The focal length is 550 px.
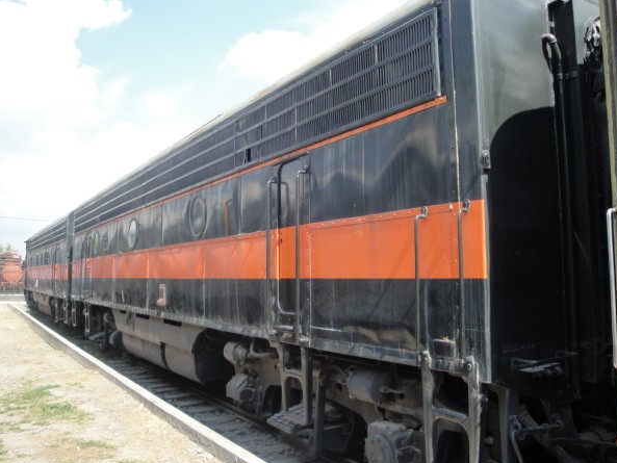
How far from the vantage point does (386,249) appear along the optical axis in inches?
154

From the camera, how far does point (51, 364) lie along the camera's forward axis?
37.7ft

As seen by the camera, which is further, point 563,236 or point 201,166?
point 201,166

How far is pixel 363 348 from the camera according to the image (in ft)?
13.2

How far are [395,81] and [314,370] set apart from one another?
2554 mm

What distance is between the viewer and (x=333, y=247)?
4486 millimetres

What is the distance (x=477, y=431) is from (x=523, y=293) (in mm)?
861

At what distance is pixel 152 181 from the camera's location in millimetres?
9472

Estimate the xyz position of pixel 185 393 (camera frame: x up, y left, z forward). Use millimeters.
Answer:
(-2664, 2014, 9054)

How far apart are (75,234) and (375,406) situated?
1497 centimetres

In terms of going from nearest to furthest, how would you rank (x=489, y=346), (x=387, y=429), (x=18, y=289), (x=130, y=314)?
1. (x=489, y=346)
2. (x=387, y=429)
3. (x=130, y=314)
4. (x=18, y=289)

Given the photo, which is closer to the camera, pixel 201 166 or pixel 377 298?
pixel 377 298

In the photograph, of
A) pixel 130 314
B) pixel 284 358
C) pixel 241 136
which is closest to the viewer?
pixel 284 358

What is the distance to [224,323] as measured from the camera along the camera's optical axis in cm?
633

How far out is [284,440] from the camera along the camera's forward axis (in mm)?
5806

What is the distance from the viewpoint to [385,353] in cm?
383

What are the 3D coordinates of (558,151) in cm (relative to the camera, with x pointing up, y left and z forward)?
(53, -164, 361)

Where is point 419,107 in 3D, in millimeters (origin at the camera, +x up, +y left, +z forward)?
(838, -754, 3716)

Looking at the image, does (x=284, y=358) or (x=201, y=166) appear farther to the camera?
(x=201, y=166)

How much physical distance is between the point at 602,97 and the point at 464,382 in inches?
82.4

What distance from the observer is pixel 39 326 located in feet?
61.1

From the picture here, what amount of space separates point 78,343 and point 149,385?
7.74 meters

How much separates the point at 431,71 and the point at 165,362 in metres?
7.02
